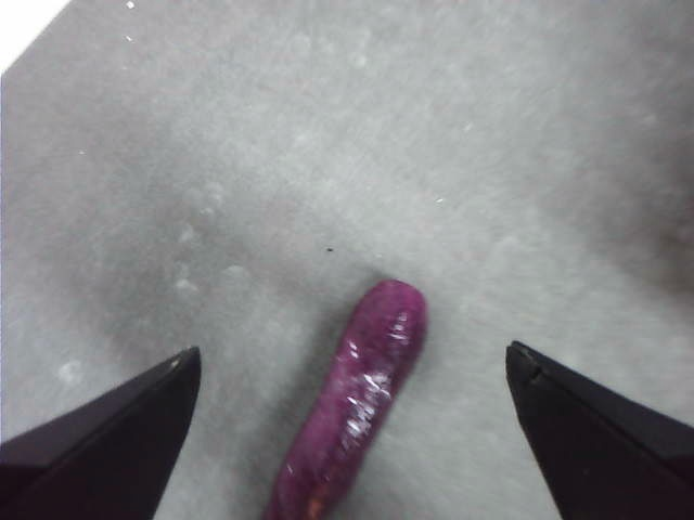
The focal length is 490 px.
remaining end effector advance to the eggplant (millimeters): 81
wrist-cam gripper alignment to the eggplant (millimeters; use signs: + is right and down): (2, 79)
